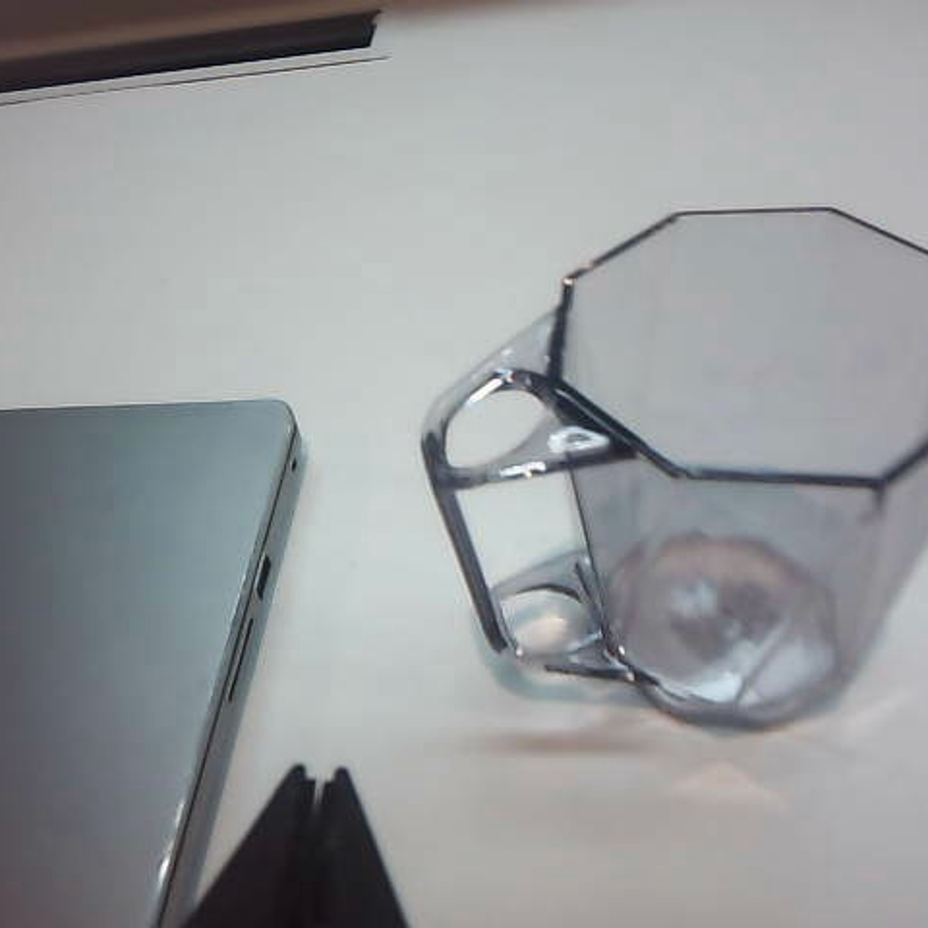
Q1. How far past the fingertips, in the pointing direction, is the laptop located at (8,640)? Use a full sentence.
A1. In the gripper's forward direction, the gap from the tips to the laptop located at (8,640) measures 12.5cm.

Q2. How far must the arm move sideways so the gripper is aligned with the laptop located at (8,640)? Use a full sentence.
A2. Centering the tool tip on the laptop located at (8,640) calls for a sideways translation of 10.7cm to the left.

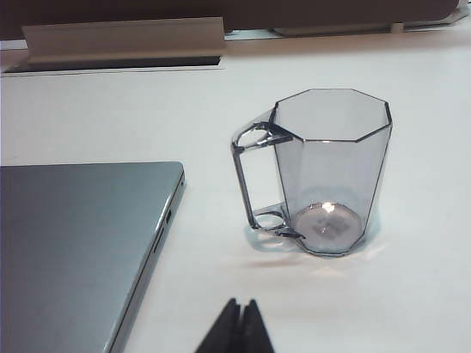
Q3. How far past the fingertips, in the pointing direction, is the laptop located at (77,243)? Use a full sentence.
A3. In the gripper's forward direction, the gap from the tips to the laptop located at (77,243) measures 15.0cm.

Q4. How far must the arm move sideways so the gripper is aligned with the laptop located at (77,243)? Use a full sentence.
A4. Centering the tool tip on the laptop located at (77,243) calls for a sideways translation of 14.3cm to the left.

